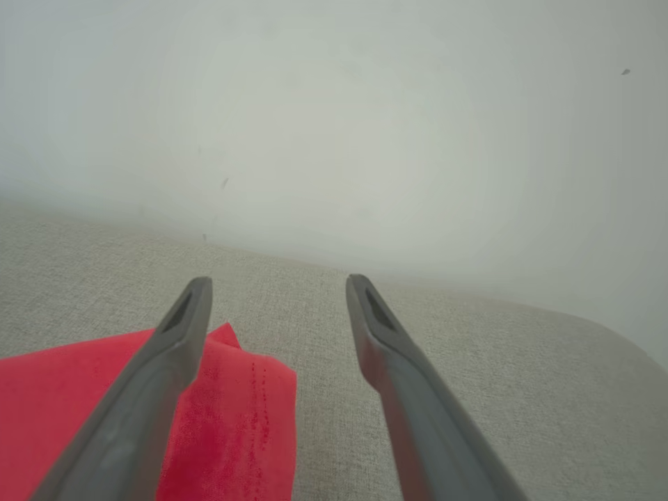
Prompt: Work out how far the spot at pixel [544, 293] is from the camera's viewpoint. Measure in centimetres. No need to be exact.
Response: 49 cm

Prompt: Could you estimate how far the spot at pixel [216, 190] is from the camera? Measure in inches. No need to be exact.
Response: 17 in

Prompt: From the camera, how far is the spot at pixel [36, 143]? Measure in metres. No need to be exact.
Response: 0.40 m

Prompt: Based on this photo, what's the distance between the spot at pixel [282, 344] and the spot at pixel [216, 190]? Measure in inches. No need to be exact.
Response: 11 in

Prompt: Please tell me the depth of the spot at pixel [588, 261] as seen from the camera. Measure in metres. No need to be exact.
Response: 0.46 m

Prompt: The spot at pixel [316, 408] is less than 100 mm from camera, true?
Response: no

